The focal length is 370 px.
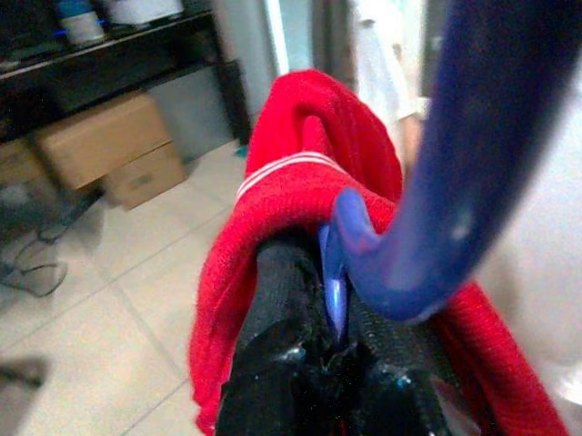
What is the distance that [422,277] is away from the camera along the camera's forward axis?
0.190ft

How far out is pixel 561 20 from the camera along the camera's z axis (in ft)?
0.14

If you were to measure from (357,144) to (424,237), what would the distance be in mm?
113

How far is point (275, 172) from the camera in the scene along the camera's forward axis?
11.1cm

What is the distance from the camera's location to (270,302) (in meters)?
0.07

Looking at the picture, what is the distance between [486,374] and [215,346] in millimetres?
68

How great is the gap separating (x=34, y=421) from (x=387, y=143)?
3.720 feet

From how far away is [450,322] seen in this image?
70 mm

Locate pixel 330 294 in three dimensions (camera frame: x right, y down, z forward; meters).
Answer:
(0.007, 0.015, 0.068)

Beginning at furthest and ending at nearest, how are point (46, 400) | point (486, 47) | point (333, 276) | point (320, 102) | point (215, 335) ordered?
point (46, 400), point (320, 102), point (215, 335), point (333, 276), point (486, 47)

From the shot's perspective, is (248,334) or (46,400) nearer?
(248,334)

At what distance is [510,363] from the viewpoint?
7.0 cm

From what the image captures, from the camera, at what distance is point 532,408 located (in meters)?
0.07

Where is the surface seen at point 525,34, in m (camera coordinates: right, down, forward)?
(0.028, -0.022, 0.044)

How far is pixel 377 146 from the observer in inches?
6.92

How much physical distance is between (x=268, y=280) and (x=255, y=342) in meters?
0.01

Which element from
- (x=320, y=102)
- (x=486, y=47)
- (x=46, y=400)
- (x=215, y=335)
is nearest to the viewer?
(x=486, y=47)

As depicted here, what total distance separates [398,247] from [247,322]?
0.03m

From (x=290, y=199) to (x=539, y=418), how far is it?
6.6 centimetres

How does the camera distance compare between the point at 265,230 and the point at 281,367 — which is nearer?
the point at 281,367

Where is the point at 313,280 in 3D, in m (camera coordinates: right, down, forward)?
(0.004, 0.013, 0.071)

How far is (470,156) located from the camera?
48 millimetres
